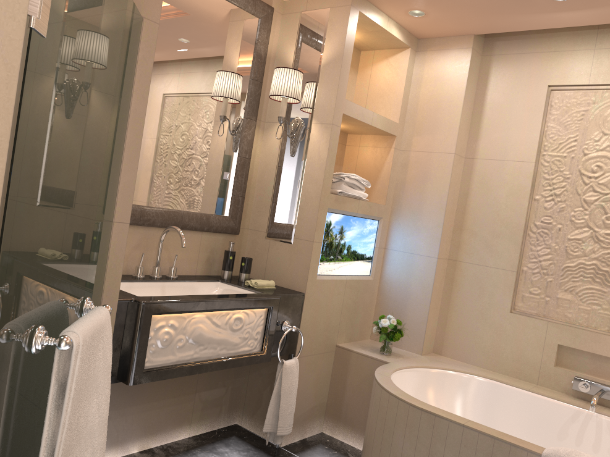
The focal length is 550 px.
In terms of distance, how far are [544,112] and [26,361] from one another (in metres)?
2.90

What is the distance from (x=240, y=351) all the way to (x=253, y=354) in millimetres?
78

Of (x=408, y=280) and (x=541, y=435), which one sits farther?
(x=408, y=280)

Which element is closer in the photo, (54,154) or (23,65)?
(23,65)

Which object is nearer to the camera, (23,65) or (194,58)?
(23,65)

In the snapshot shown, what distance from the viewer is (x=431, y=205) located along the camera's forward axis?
3369mm

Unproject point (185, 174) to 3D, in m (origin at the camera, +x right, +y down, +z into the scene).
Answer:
(-0.61, -0.28, 2.82)

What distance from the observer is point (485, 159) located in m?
3.34

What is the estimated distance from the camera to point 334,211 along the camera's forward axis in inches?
121

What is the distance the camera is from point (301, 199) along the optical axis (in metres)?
3.03

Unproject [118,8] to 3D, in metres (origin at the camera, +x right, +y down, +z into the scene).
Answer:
(-0.85, -1.00, 2.50)

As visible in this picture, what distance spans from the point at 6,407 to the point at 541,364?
2.63 meters

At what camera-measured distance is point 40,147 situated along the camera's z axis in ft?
8.02

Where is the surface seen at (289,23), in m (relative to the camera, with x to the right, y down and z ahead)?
(-0.09, -1.19, 3.18)

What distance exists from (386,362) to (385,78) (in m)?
1.79

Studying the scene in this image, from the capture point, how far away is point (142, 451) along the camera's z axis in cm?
269

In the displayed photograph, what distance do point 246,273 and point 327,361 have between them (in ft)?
2.42

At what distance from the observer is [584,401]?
287 cm

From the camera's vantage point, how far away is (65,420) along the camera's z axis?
119cm

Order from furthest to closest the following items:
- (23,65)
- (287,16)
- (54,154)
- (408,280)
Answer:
(408,280), (287,16), (54,154), (23,65)

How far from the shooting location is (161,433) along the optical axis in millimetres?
2778

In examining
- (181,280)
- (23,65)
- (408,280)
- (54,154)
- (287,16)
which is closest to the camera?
(23,65)

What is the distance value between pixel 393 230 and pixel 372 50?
121 centimetres
